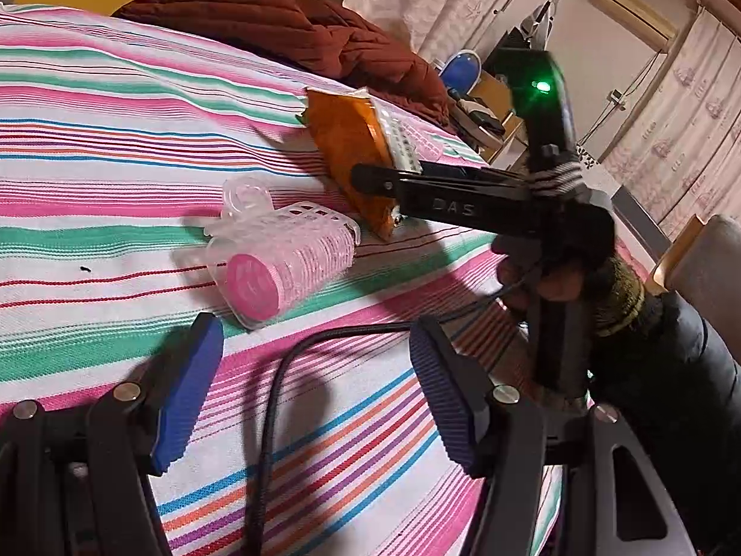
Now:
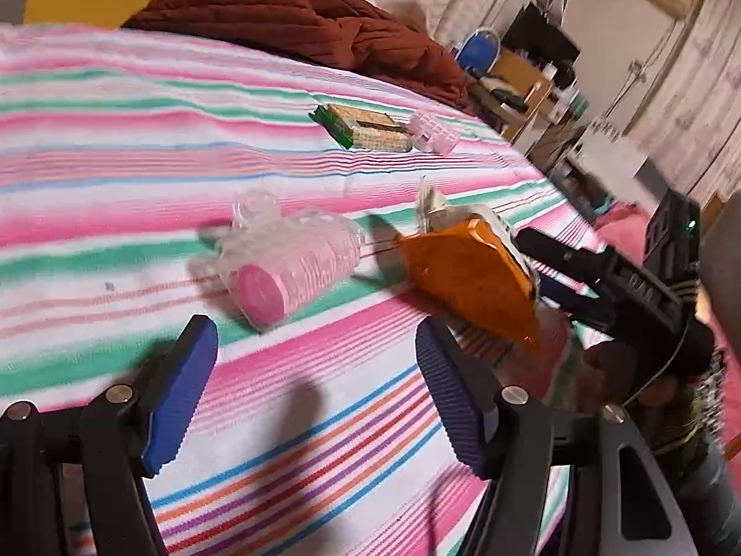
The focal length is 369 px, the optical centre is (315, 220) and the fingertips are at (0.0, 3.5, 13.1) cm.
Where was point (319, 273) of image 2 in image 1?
[315, 269]
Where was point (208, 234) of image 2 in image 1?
[192, 223]
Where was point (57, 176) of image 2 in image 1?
[39, 150]
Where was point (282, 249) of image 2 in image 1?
[277, 241]
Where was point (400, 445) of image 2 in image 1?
[400, 453]
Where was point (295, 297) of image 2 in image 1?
[290, 292]
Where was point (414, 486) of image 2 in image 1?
[414, 498]
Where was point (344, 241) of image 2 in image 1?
[340, 237]
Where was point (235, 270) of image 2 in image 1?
[224, 261]
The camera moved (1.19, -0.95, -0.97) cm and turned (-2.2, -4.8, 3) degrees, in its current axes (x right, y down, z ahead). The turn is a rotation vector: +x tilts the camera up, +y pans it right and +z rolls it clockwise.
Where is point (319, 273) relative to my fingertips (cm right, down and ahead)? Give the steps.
In image 1: (315, 269)
Lens distortion: small
Without the rotation = (315, 269) rotated by (2.2, 4.8, -3) degrees = (348, 254)
Parallax in x = 348 - 319 = 29 px
Pixels from centre = 348 - 315 = 33 px
Depth = (focal length × move right - pixels from centre × move ahead) / parallax = (369 × 1.19 - 33 × (-0.97)) / 29 = (439.11 - (-32.01)) / 29 = 471.12 / 29 = 16.2 cm
Right of the camera = (x - centre x) × depth / focal length = (319 - 315) × 16.2 / 369 = 0.2 cm
Down from the camera = (y - centre y) × depth / focal length = (273 - 220) × 16.2 / 369 = 2.3 cm
From the fingertips = (right, down, depth) - fingertips = (0.2, 2.3, 16.2) - (0.0, 3.5, 13.1) = (0.2, -1.2, 3.1) cm
If I closed now, would that point be between the fingertips? no
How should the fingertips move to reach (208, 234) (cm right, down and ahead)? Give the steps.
In image 1: (192, 223)
Lens distortion: small
Without the rotation = (192, 223) rotated by (2.2, 4.8, -3) degrees = (225, 214)
Parallax in y = 214 - 234 = -20 px
Pixels from centre = 214 - 220 = -6 px
Depth = (focal length × move down - pixels from centre × move ahead) / parallax = (369 × (-0.95) - (-6) × (-0.97)) / (-20) = (-350.55 - 5.82) / (-20) = -356.37 / (-20) = 17.8 cm
Right of the camera ≈ -5.4 cm
Down from the camera ≈ 0.7 cm
From the fingertips = (right, down, depth) - fingertips = (-5.4, 0.7, 17.8) - (0.0, 3.5, 13.1) = (-5.4, -2.8, 4.7) cm
If I closed now, would that point be between the fingertips? no
